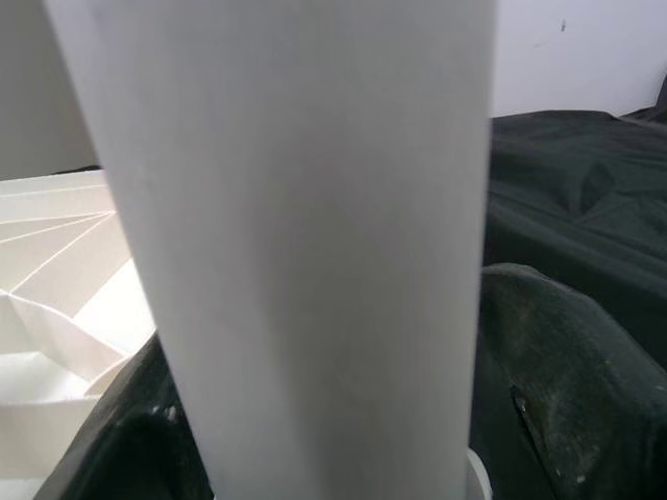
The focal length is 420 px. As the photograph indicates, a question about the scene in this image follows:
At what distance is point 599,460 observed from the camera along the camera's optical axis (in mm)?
57

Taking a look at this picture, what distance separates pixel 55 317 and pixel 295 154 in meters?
0.199

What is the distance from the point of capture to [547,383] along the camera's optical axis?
0.213 feet

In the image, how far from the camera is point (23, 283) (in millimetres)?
216

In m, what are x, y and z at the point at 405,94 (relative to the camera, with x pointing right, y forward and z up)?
(0.008, 0.046, 0.016)

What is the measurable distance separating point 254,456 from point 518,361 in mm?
45

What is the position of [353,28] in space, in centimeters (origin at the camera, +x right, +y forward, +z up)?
(0.2, 4.3, 2.2)

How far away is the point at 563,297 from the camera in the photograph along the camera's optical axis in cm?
6.7

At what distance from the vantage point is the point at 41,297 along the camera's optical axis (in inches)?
8.38

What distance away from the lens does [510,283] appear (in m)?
0.073

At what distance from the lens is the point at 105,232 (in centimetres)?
24.6

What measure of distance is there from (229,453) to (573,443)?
49mm

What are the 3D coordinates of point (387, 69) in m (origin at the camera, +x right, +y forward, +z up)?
(0.006, 0.044, 0.019)

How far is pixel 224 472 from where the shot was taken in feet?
0.203

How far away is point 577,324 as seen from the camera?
0.063 m

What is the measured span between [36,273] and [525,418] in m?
0.244

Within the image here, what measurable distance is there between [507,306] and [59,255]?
0.241m

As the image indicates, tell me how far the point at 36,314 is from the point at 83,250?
0.148ft
